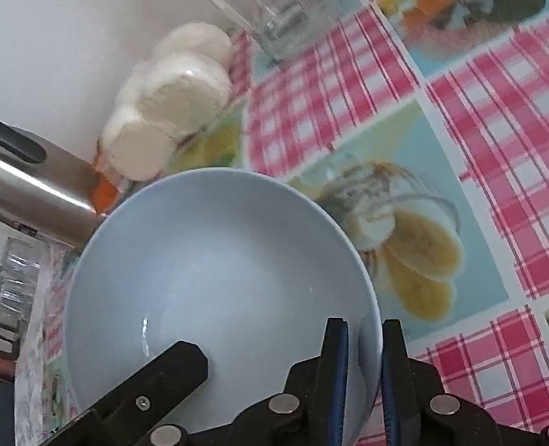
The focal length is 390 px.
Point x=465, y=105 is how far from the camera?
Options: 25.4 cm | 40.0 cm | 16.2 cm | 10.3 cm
16.2 cm
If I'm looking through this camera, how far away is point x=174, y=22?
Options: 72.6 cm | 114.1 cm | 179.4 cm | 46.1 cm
46.1 cm
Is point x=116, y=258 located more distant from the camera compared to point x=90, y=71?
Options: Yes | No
No
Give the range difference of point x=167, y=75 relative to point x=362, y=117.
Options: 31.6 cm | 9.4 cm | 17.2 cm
9.4 cm
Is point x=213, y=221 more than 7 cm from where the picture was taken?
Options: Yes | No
Yes
